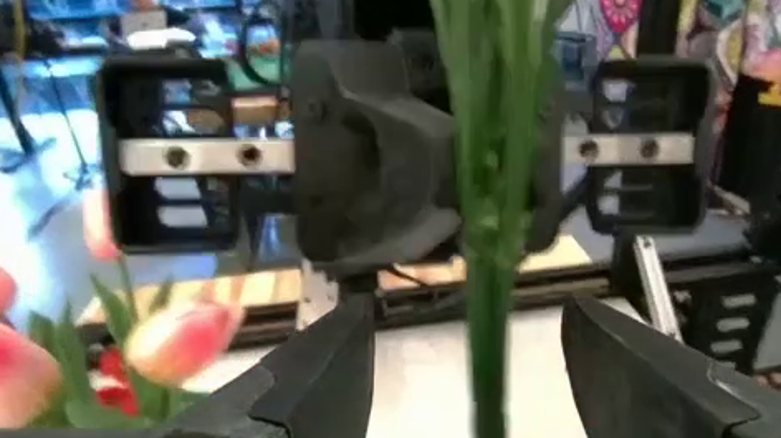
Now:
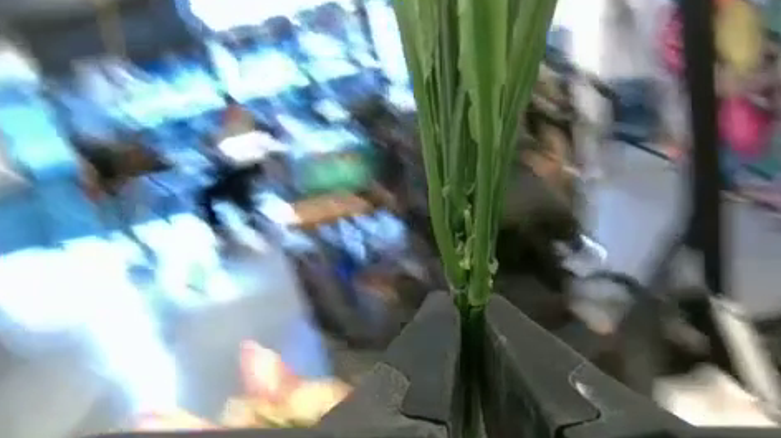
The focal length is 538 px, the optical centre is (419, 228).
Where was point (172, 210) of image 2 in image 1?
[67, 99]
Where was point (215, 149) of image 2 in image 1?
[119, 32]
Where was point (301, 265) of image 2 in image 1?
hidden
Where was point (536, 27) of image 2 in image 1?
moved
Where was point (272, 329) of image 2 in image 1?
hidden
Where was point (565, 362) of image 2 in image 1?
on the gripper
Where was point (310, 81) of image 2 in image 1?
out of view
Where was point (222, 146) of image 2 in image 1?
[127, 29]
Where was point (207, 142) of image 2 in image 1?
[110, 23]
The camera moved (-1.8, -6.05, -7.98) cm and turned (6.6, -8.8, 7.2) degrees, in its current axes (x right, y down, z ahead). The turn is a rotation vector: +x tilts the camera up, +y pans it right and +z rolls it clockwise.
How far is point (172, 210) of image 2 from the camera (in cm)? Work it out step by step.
Same point in image 1: (67, 99)
Lens distortion: small
Without the rotation = (67, 99) rotated by (-6.6, 8.8, -7.2) degrees = (171, 206)
Disparity in y = 206 - 210 = -4 px, too small to triangulate
Depth by eye ≈ 418.5 cm
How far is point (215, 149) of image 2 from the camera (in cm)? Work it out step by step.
Same point in image 1: (119, 32)
Lens distortion: small
Without the rotation = (119, 32) rotated by (-6.6, 8.8, -7.2) degrees = (210, 141)
Disparity in y = 141 - 149 = -8 px, too small to triangulate
Depth by eye ≈ 405.1 cm
